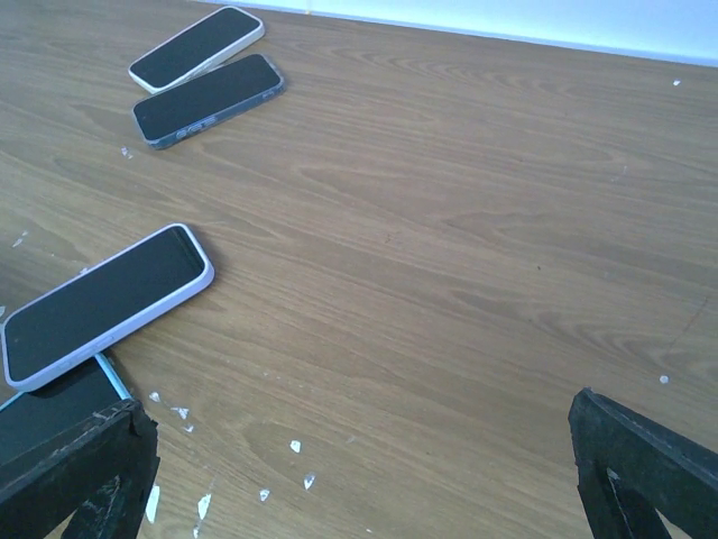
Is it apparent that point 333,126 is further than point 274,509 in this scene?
Yes

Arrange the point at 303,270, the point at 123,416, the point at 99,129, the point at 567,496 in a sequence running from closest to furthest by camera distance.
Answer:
the point at 123,416
the point at 567,496
the point at 303,270
the point at 99,129

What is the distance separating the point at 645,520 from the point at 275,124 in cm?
41.4

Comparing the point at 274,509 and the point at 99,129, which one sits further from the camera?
the point at 99,129

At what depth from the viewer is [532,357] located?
276 mm

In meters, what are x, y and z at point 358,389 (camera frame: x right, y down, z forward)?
(-0.001, 0.075, 0.279)

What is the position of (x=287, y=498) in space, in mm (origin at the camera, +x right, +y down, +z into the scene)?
(-42, 131, 252)

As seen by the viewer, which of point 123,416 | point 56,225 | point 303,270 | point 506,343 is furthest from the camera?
point 56,225

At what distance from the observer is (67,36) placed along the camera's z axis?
1.857 ft

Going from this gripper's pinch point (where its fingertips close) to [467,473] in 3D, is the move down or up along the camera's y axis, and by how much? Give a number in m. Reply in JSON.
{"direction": "down", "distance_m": 0.081}

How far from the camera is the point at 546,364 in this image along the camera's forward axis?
0.272 m

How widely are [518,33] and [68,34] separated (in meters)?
0.562

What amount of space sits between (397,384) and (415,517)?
0.074 m

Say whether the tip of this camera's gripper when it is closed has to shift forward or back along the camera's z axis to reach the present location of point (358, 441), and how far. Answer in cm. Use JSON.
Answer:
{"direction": "forward", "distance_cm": 16.7}

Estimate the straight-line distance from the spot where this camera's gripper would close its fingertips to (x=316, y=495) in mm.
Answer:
184

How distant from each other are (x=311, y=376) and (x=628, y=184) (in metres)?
0.278

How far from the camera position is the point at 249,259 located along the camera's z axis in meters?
0.342

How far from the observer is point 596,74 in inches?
15.79

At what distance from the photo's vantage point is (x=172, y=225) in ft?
1.195

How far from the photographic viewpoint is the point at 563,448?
247 millimetres

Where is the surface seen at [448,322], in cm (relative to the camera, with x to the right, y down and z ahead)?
(5.9, 3.5, 29.5)

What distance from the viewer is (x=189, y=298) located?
0.321 meters

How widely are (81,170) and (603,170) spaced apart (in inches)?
18.56

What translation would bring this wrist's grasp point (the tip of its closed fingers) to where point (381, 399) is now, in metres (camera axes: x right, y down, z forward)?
(0.013, 0.047, 0.178)

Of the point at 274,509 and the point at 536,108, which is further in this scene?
the point at 536,108

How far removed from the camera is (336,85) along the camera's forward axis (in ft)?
1.445

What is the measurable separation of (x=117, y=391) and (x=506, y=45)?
0.460 m
